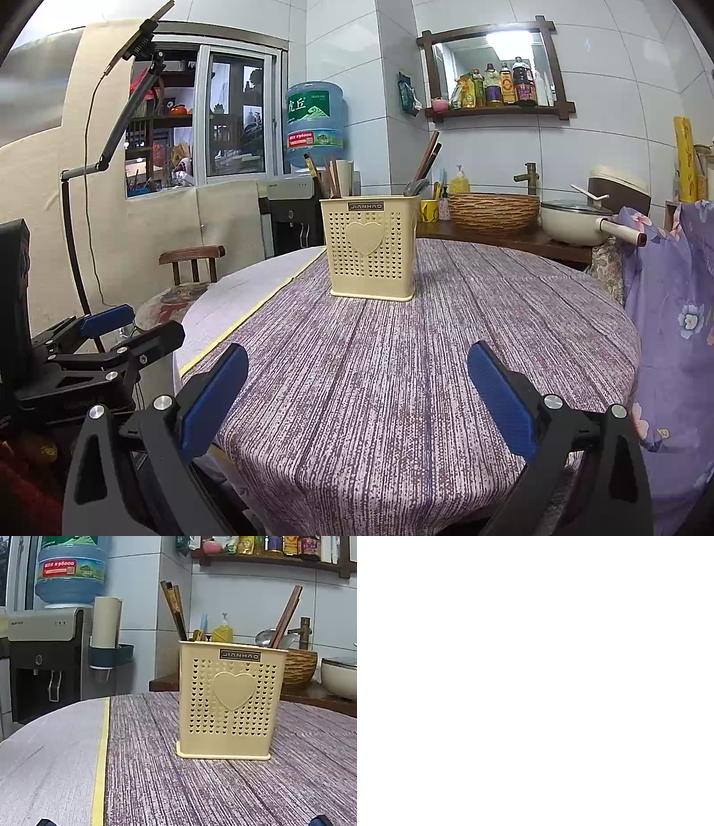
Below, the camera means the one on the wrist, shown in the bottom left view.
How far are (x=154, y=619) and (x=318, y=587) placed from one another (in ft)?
2.552

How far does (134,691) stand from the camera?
118.4cm

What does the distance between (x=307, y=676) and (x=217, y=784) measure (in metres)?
0.820

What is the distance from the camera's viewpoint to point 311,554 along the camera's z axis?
3.820ft

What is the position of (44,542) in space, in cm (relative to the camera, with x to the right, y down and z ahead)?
(-47.2, -51.7, 95.0)

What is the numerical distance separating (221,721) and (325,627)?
1132 mm

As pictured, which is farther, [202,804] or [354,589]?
[354,589]

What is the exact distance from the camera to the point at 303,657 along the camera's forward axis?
990 mm

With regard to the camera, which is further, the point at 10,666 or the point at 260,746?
the point at 10,666

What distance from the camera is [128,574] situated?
1129 millimetres

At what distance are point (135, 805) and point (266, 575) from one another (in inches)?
52.03

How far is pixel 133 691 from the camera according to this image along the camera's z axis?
1.185m

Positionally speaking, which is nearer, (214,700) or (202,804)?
(202,804)

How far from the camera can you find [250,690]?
390 mm

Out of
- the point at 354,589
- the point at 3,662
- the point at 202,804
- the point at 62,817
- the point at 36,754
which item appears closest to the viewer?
the point at 62,817

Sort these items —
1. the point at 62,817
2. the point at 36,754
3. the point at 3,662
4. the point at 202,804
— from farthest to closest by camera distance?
the point at 3,662, the point at 36,754, the point at 202,804, the point at 62,817

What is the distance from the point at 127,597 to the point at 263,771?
3.094ft

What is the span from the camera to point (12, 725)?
1.046 meters

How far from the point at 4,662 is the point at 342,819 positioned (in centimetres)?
113.0

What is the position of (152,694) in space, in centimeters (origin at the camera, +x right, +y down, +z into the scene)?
(-6.8, 3.6, 80.3)

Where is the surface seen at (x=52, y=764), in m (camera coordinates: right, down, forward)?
(-0.161, 0.101, 0.353)

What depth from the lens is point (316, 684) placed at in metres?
1.158

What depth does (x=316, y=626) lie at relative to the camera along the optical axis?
130.6 cm
